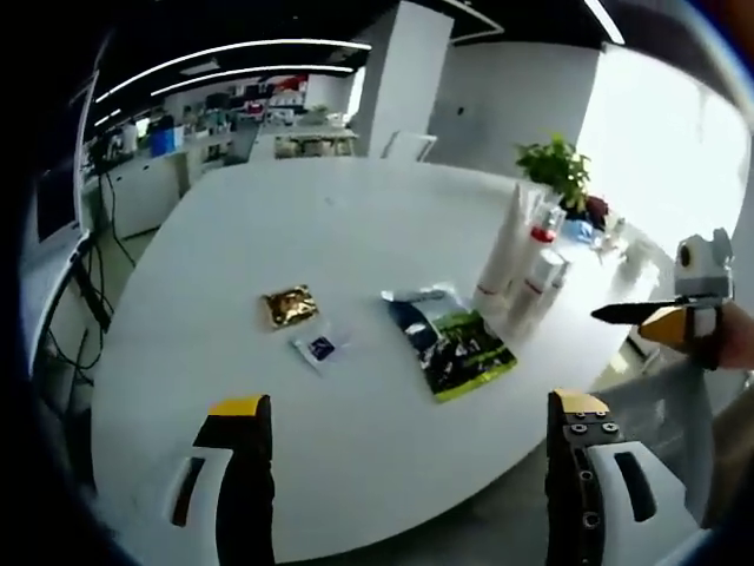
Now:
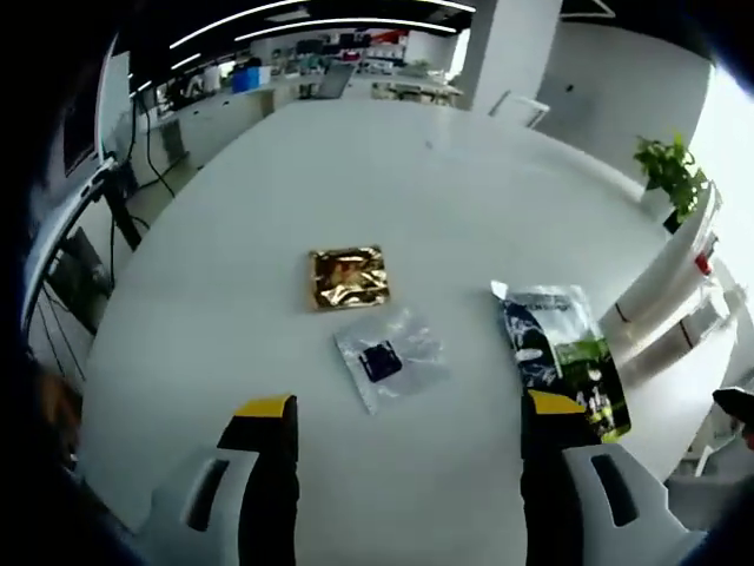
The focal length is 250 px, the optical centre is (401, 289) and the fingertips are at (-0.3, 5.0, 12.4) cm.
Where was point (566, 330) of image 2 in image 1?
[440, 311]
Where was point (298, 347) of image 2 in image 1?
[265, 354]
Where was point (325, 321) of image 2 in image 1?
[282, 333]
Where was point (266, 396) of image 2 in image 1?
[240, 397]
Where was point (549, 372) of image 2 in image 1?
[431, 336]
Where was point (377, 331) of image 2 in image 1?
[316, 332]
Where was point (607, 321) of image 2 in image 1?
[475, 298]
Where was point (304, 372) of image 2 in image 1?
[272, 368]
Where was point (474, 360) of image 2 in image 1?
[377, 338]
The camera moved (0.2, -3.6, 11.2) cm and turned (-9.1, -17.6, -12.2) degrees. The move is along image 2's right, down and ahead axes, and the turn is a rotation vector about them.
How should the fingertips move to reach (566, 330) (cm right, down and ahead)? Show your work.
In image 1: (440, 311)
Lens distortion: too large to triangulate
Depth: about 18.0 cm
Right of the camera: about 14.3 cm
Down from the camera: about 3.5 cm
Offset = (right, down, depth) - fingertips = (14.3, 3.5, 18.0) - (-0.3, 5.0, 12.4) = (14.6, -1.5, 5.6) cm
If I closed now, would that point be between the fingertips? no
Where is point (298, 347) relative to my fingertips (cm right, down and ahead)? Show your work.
In image 1: (265, 354)
Lens distortion: large, but it has little effect on this depth
Without the rotation = (265, 354) rotated by (9.1, 17.6, 12.2) degrees = (349, 290)
Parallax in y = 290 - 347 = -57 px
Pixels from centre = 290 - 289 = 1 px
Depth = (focal length * move down - pixels from centre * move ahead) / parallax = (250 * (-3.6) - 1 * 11.2) / (-57) = (-900 - 11.2) / (-57) = -911.2 / (-57) = 16.0 cm
Right of the camera: about -7.1 cm
Down from the camera: about 4.0 cm
Offset = (right, down, depth) - fingertips = (-7.1, 4.0, 16.0) - (-0.3, 5.0, 12.4) = (-6.8, -1.0, 3.6) cm
If I closed now, would that point be between the fingertips? no
